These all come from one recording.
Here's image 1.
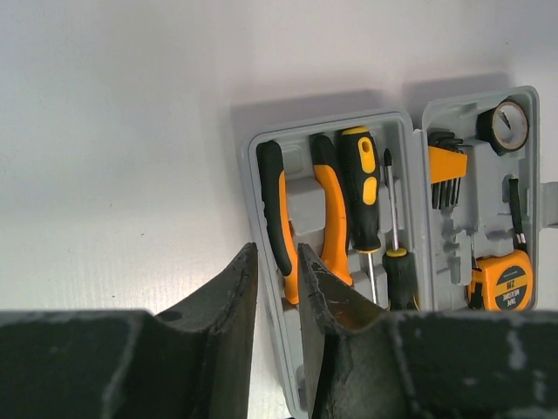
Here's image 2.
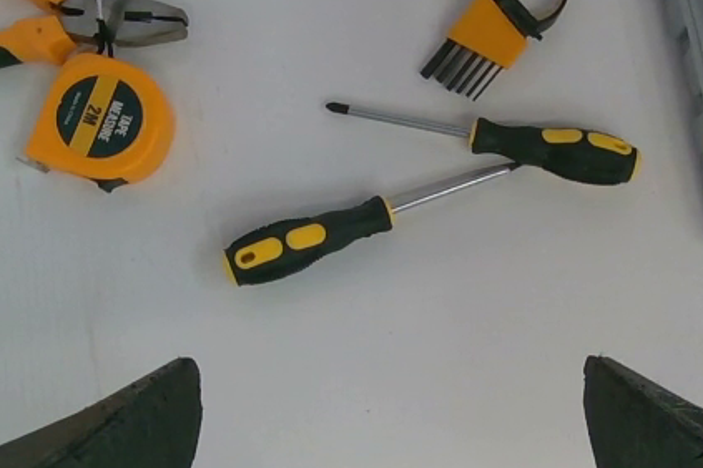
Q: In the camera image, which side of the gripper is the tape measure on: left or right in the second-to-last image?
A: right
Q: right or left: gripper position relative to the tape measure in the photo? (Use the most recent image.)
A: right
